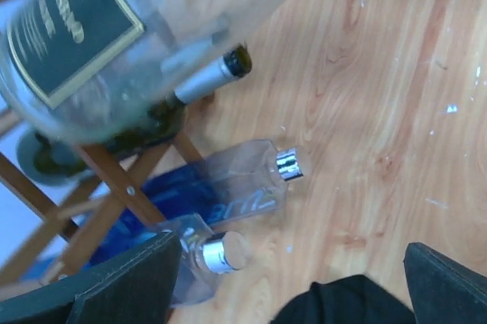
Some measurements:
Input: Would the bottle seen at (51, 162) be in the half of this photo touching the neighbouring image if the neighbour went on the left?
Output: yes
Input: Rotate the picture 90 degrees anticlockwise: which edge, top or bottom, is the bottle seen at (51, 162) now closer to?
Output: bottom
